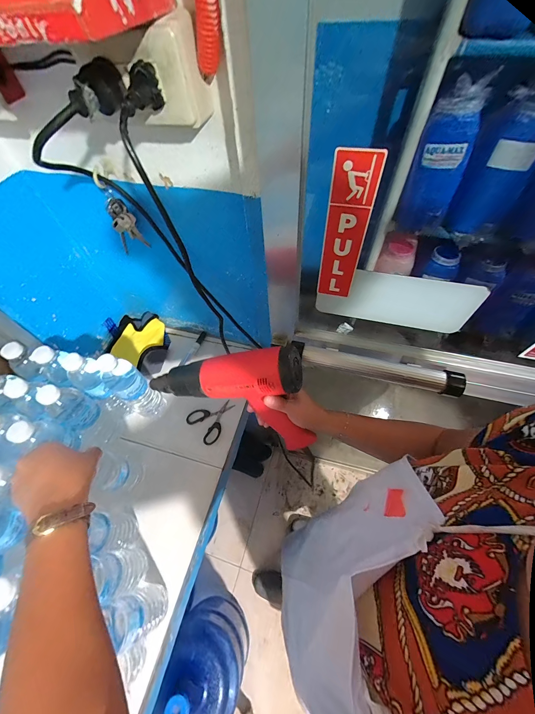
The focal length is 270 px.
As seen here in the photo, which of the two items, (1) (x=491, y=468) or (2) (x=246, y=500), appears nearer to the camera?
(1) (x=491, y=468)

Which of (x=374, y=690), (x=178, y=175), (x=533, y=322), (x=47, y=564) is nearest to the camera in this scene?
(x=374, y=690)

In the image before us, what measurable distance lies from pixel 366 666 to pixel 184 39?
528mm

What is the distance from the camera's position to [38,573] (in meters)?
0.225

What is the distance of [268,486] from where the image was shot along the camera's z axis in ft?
4.352

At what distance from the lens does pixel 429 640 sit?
0.171m

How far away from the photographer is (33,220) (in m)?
0.501

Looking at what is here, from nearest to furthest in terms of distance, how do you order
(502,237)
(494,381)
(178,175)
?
(178,175), (494,381), (502,237)

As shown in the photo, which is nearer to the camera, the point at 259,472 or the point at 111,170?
the point at 111,170

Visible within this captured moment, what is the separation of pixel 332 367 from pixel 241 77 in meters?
0.393

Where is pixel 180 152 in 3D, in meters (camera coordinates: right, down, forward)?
(-0.119, -0.277, 0.367)

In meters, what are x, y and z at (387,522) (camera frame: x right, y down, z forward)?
(0.118, 0.163, 0.267)

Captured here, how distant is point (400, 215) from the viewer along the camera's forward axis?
1214 millimetres

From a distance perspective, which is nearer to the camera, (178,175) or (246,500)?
(178,175)

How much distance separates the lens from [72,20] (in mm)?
182

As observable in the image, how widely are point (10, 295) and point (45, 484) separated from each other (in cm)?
38.6

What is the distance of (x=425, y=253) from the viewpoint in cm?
131.5

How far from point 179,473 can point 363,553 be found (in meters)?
0.417

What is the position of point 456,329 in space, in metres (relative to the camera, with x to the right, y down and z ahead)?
(0.299, -0.044, 0.428)

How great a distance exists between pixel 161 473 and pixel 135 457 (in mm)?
68

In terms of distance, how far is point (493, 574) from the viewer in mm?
176

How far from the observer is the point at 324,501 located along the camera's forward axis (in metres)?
1.299

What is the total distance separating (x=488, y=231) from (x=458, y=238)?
11.0 centimetres
